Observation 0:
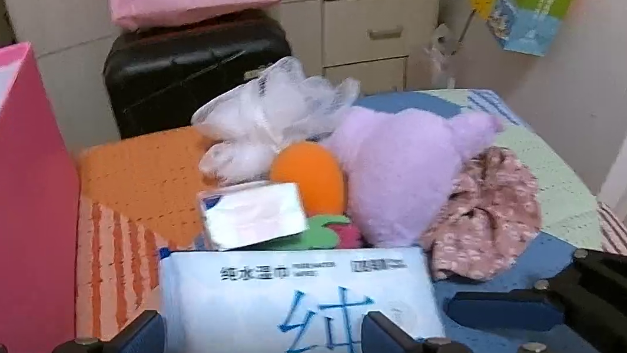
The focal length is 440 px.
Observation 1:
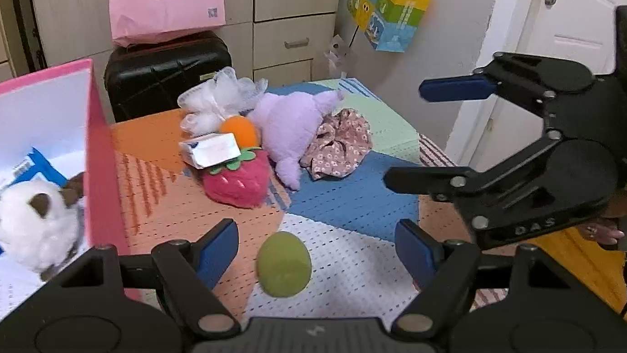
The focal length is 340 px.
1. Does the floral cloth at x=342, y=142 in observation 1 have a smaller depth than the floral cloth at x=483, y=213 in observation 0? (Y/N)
N.
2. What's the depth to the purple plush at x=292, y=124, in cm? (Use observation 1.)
33.3 cm.
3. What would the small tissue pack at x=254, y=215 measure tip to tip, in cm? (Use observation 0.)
4.4 cm.
